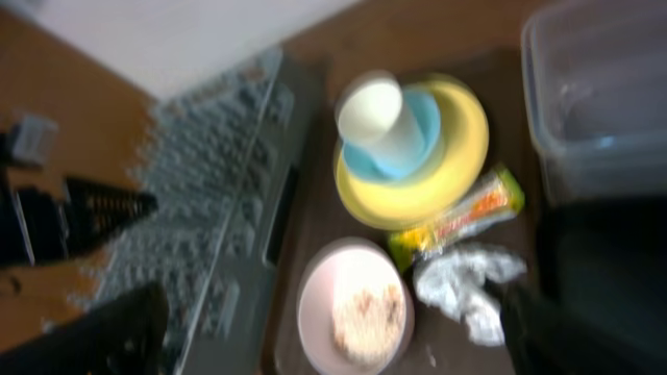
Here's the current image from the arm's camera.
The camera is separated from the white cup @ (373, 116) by 37 cm.
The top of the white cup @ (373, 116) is 9 cm above the table.
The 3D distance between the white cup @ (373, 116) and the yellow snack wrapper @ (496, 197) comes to 15 cm.
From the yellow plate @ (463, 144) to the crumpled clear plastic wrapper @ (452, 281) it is 15 cm.
